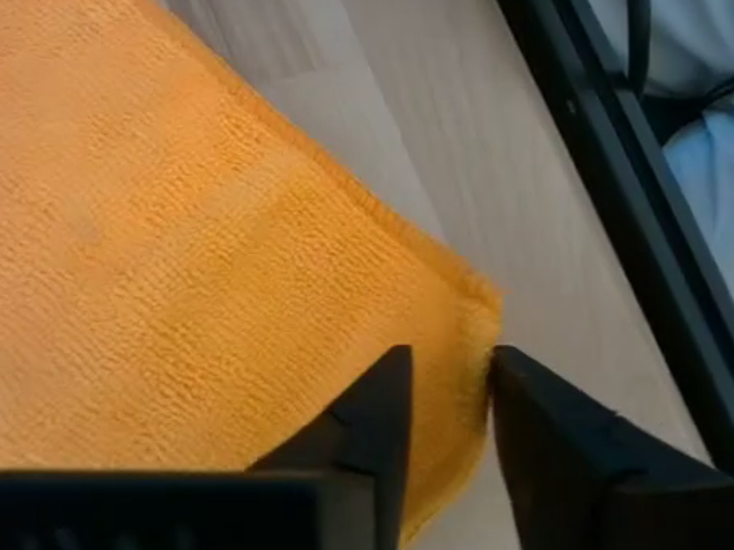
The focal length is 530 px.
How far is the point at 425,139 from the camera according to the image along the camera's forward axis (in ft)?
0.463

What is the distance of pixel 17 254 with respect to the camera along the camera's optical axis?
4.70 inches

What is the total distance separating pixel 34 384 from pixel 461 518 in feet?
0.318

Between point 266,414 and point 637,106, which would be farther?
point 637,106

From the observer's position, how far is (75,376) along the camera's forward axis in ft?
0.377

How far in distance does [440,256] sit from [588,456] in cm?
7.1

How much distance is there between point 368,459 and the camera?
6.0cm

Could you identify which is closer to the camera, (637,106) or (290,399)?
(290,399)

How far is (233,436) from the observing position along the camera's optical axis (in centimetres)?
11.6

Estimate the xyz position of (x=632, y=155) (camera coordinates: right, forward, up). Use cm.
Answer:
(7.8, 14.9, 3.5)

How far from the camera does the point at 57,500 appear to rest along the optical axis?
36 mm

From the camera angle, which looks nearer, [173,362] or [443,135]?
[173,362]

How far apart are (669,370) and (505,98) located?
88mm

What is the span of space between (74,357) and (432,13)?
0.418 feet

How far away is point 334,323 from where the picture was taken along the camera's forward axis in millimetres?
121

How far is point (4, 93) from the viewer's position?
127 millimetres

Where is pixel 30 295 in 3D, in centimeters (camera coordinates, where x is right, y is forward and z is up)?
(-7.2, 11.8, -0.4)

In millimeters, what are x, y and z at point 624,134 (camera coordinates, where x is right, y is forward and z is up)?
(76, 150, 42)

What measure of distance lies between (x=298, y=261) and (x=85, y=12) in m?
0.082

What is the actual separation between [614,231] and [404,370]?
0.087 m

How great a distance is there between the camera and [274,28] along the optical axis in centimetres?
14.3
